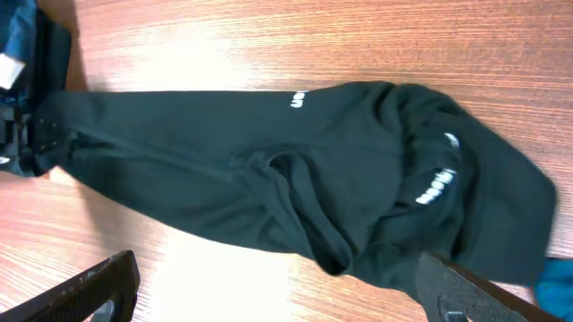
Prompt: how far left or right do the fingers have to go to be in line with the shirt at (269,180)
Response: Lining my fingers up with the shirt takes a sideways move of 1.7cm to the left.

Prompt: Along the gripper's pointing direction, how far is the fingertip plane from the shirt?
Response: The gripper's remaining advance to be level with the shirt is 21.1cm.

